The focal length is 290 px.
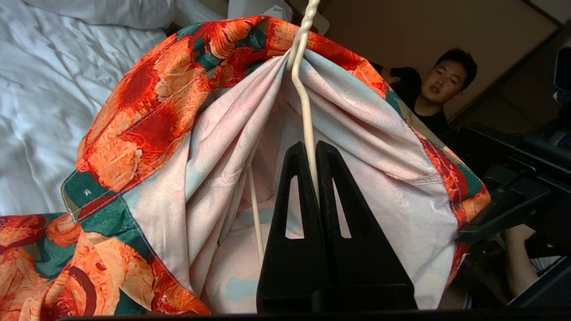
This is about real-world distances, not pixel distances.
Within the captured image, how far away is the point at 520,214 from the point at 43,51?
769 millimetres

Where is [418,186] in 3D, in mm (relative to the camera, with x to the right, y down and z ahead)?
(76, 12, 163)

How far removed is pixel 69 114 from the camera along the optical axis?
0.483 metres

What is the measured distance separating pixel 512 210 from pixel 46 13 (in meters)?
0.919

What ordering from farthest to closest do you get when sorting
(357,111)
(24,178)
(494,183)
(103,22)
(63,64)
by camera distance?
(103,22) → (63,64) → (24,178) → (494,183) → (357,111)

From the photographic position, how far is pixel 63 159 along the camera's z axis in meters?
0.415

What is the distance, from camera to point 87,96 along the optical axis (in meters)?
0.544

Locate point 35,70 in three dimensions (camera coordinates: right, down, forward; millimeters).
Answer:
(-440, -168, 503)

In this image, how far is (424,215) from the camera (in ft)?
0.542

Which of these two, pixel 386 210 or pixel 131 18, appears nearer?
pixel 386 210

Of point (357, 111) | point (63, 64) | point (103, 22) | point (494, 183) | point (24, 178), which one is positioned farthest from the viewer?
point (103, 22)

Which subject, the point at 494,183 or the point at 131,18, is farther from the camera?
the point at 131,18

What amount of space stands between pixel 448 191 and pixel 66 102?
59.5cm

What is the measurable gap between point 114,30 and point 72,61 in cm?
27.1

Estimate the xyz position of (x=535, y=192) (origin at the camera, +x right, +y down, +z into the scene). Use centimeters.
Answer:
(16.5, 1.8, 18.8)

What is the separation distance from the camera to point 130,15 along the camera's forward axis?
0.830m

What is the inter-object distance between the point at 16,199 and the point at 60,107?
20.5cm

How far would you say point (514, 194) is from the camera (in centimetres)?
19.0

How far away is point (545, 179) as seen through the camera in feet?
0.632

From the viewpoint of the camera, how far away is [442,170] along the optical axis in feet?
0.523

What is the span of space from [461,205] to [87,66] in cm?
72.3

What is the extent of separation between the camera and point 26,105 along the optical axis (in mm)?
441

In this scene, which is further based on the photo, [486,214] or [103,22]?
[103,22]
